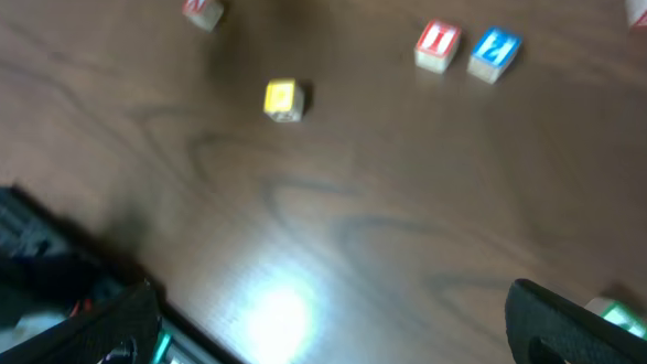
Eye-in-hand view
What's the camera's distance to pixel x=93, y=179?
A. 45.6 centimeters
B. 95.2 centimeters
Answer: A
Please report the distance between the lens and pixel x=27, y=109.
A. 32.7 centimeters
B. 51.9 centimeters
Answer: B
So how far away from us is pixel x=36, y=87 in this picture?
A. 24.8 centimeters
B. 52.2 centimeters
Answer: B
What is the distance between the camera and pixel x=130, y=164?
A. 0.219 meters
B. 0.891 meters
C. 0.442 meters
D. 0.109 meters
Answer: C
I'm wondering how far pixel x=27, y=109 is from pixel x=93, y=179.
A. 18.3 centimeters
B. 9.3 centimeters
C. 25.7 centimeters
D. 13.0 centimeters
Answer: A
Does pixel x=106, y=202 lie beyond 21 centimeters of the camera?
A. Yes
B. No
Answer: A
